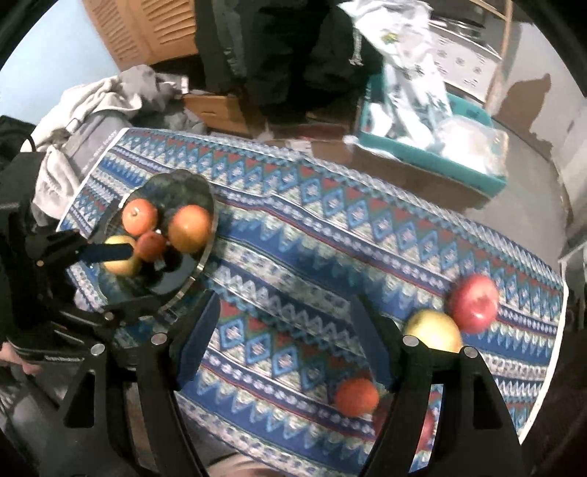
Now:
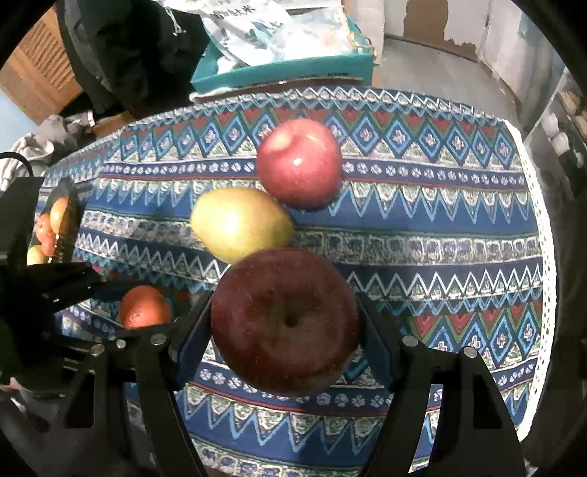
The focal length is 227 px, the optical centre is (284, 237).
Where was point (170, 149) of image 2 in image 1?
[363, 225]
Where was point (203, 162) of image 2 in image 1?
[397, 259]
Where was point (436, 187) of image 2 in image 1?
[515, 327]
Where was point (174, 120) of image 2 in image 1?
[371, 192]
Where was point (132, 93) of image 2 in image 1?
[269, 93]
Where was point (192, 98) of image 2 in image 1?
[348, 142]
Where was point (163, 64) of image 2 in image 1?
[307, 75]
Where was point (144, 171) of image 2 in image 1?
[332, 235]
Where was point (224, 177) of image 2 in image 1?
[414, 282]
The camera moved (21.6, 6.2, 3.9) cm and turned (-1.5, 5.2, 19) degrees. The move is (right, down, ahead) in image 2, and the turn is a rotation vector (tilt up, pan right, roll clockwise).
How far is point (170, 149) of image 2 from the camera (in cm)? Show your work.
Match in image 1: (363, 225)
Lens distortion: too large to triangulate
Estimated depth ≈ 25.3 cm
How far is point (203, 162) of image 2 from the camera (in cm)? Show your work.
Match in image 1: (397, 259)
Lens distortion: too large to triangulate
Estimated depth ≈ 23.9 cm
